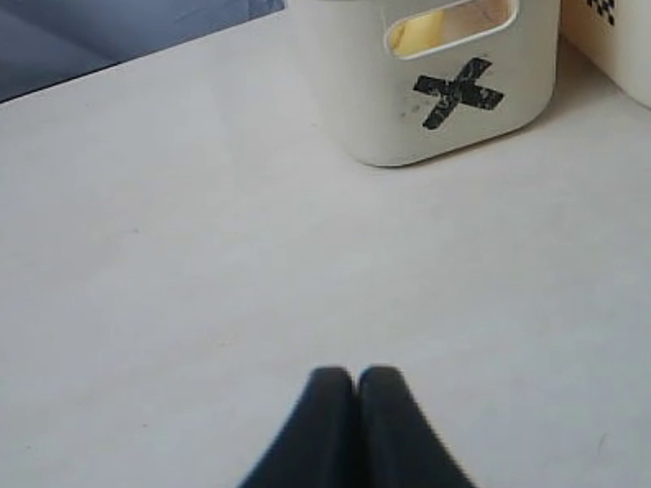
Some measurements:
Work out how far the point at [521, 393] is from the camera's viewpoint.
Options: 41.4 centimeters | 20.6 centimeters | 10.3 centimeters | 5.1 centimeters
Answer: 41.4 centimeters
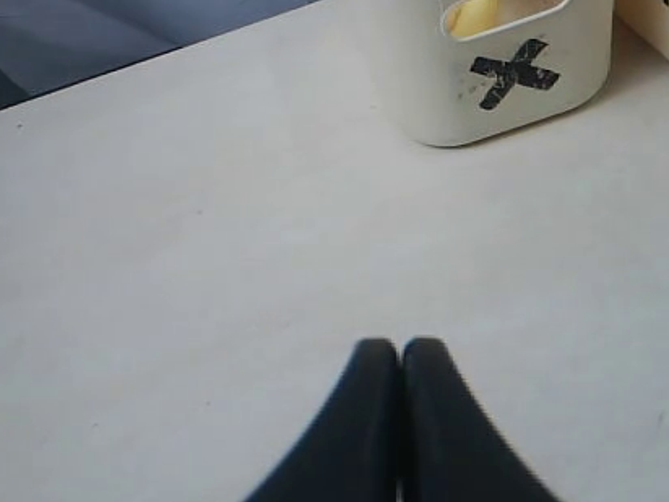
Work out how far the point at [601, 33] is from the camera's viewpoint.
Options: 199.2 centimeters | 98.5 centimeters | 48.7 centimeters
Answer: 48.7 centimeters
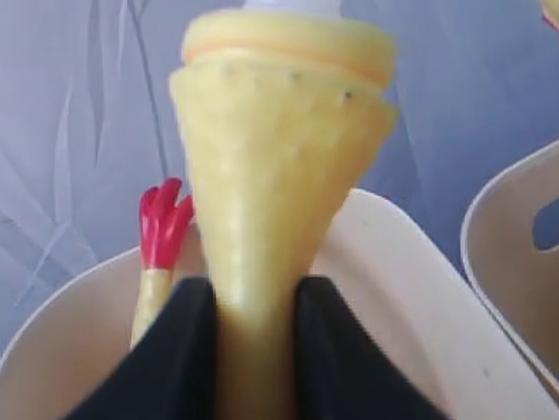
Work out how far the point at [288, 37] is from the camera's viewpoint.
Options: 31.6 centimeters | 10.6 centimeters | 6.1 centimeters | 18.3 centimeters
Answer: 10.6 centimeters
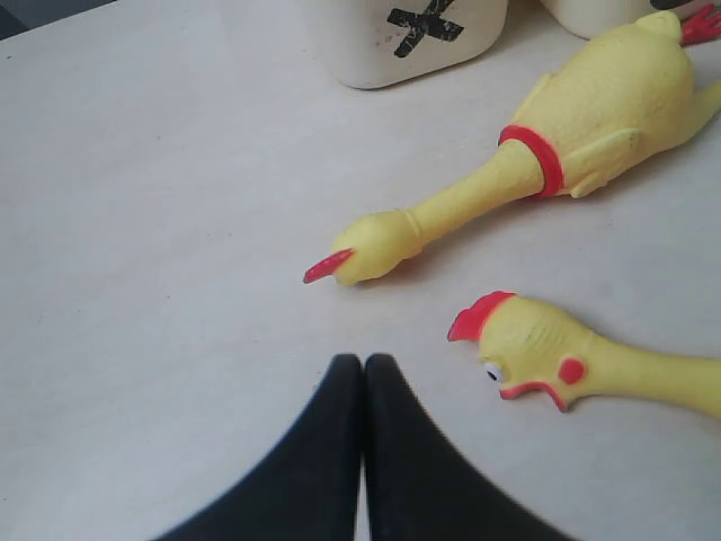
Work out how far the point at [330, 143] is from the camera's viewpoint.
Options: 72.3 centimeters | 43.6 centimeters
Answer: 43.6 centimeters
